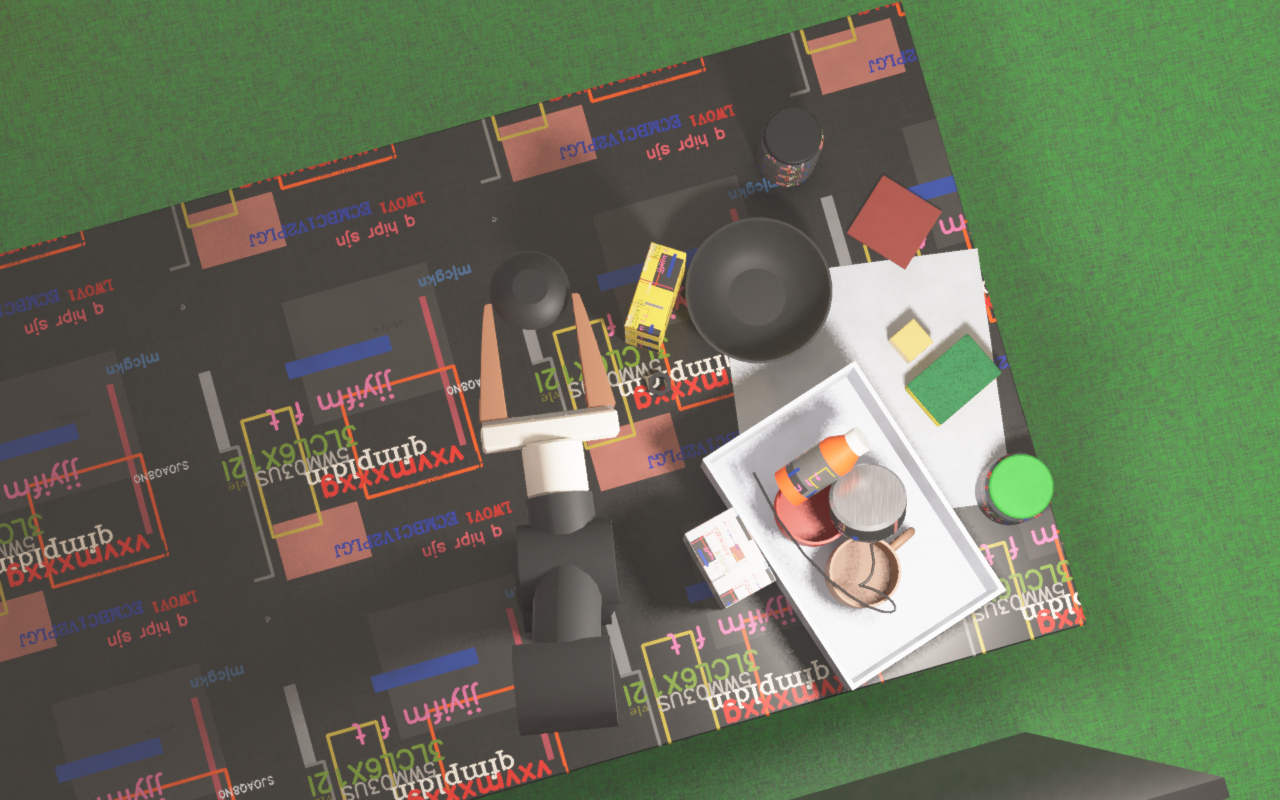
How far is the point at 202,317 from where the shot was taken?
3196mm

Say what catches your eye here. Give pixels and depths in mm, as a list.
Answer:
- mug [857,569]: 3162 mm
- tile [894,222]: 3198 mm

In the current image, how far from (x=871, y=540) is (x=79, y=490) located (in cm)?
90.3

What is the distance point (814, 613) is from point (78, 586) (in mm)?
837

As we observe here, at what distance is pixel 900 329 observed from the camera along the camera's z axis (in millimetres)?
3193

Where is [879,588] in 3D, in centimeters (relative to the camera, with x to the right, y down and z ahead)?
(27.2, 21.4, 316.0)

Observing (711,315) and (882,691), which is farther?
(882,691)

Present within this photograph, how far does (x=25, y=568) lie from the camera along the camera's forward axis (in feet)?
10.402

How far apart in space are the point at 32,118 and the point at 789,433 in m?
1.511

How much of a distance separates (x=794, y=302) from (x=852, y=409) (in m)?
0.139

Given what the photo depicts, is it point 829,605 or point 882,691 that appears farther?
point 882,691

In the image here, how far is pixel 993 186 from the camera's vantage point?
13.550 feet

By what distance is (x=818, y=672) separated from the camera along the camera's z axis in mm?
3159

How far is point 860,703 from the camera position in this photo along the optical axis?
4.064 meters

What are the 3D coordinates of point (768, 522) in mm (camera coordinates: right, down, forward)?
(146, 139, 3170)

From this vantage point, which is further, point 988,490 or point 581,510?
point 988,490

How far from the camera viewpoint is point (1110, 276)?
411.8 centimetres

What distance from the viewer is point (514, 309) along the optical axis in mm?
2837
